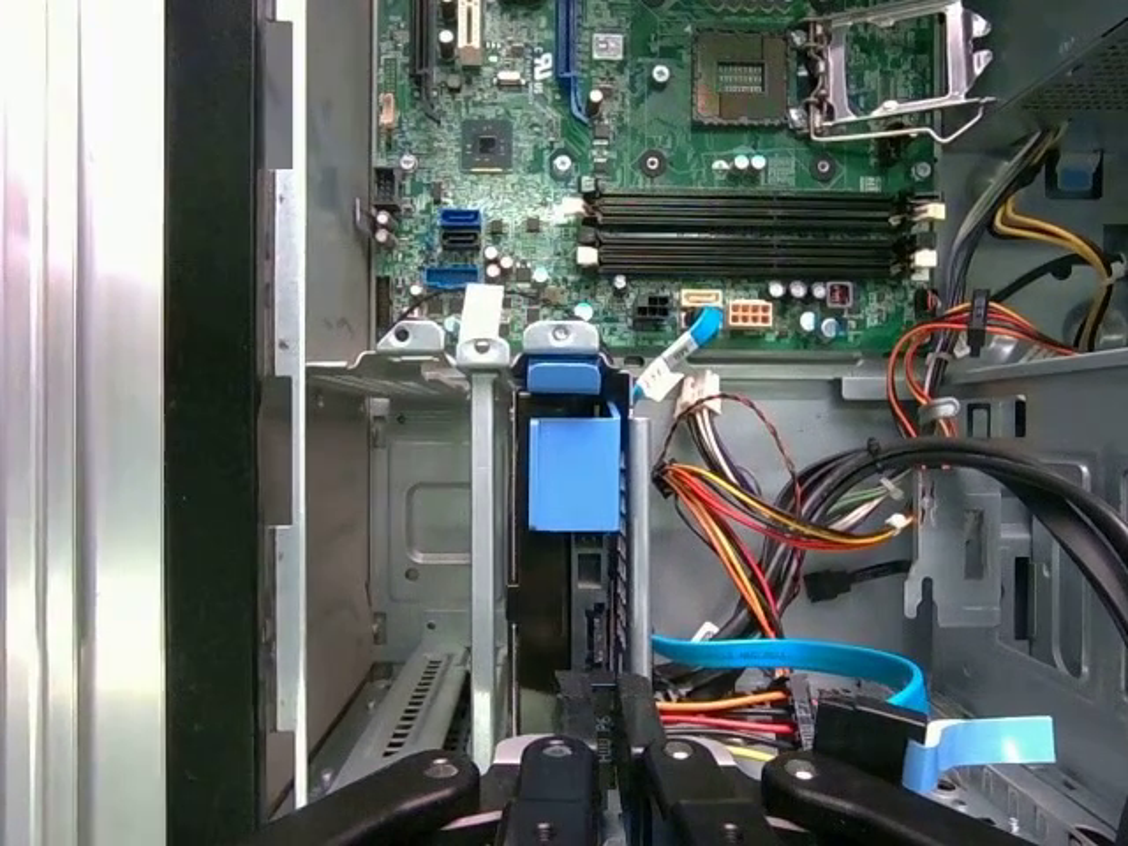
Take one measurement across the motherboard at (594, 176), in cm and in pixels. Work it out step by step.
Physical span ≈ 24.1 cm
Opposite edges: (374, 176), (933, 176)
Apparent span = 933 − 374 = 559 px
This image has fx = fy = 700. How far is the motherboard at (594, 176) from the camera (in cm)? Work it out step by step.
Distance = focal length × physical span ÷ apparent span = 700 × 24.1 ÷ 559 = 30.2 cm
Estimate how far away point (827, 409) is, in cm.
31.4
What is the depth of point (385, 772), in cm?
10.2
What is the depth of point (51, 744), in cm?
31.3
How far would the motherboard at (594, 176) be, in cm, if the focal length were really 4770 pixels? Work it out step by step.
Distance = focal length × physical span ÷ apparent span = 4770 × 24.1 ÷ 559 = 205.6 cm
